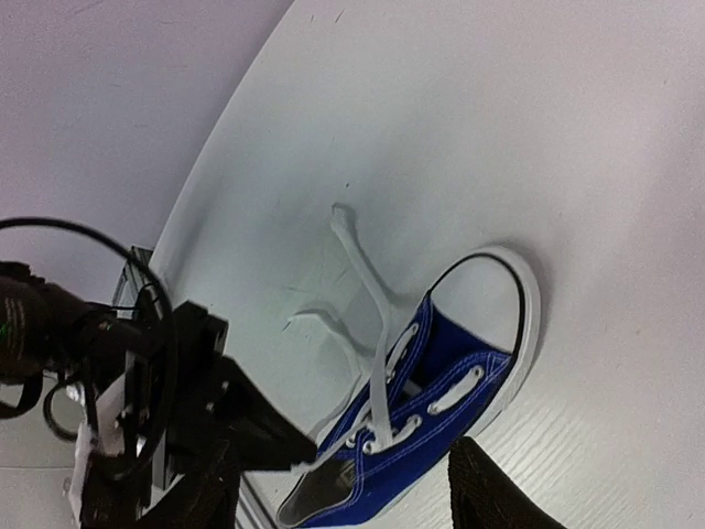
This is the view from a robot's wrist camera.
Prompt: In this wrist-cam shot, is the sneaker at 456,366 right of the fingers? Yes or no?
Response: Yes.

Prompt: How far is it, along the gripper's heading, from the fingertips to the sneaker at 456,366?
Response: I'd say 10.7 cm.

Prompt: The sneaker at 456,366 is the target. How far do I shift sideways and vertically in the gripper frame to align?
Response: It's 6.6 cm right and 6.5 cm down.

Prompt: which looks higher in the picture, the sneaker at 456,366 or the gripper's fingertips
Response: The sneaker at 456,366 is higher in the picture.

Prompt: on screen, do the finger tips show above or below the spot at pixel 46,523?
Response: The finger tips appear above the spot at pixel 46,523 in the shot.

